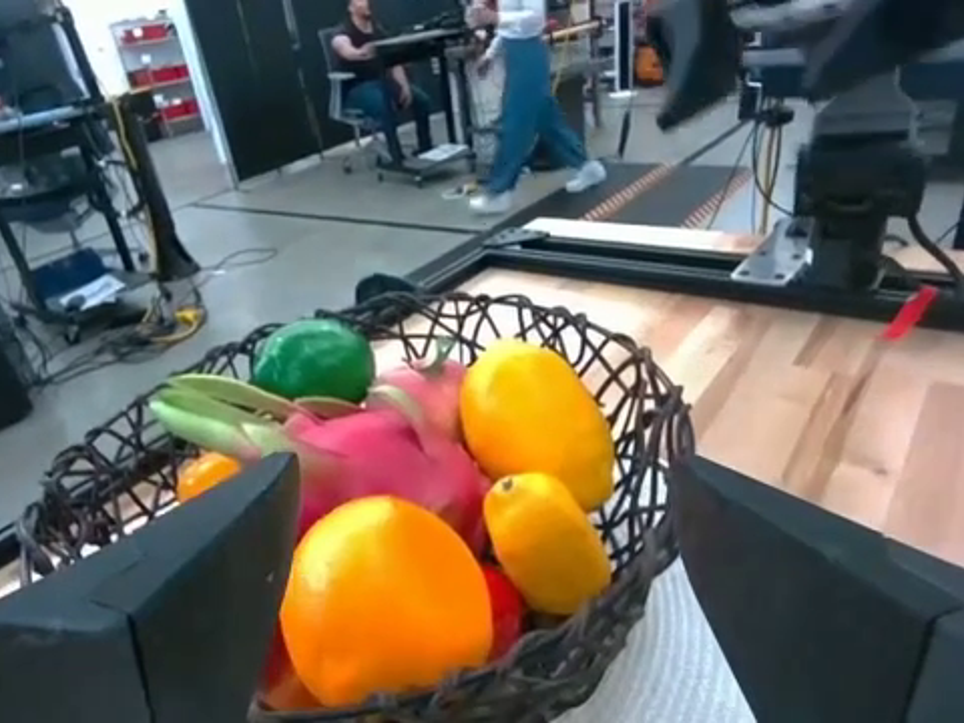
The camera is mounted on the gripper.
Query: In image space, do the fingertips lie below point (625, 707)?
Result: No.
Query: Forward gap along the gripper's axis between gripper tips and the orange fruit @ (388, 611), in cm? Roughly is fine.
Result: Still 7cm.
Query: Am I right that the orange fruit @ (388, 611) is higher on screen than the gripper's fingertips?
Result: No.
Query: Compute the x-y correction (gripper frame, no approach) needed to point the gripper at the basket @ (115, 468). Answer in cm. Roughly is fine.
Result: The alignment correction needed for the basket @ (115, 468) in gripper coordinates is 18cm to the left and 12cm down.
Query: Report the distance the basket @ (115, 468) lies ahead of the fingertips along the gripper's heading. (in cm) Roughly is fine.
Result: Something like 22cm.
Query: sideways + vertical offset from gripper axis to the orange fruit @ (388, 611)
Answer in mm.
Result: Move the gripper 22mm to the left and 84mm down.
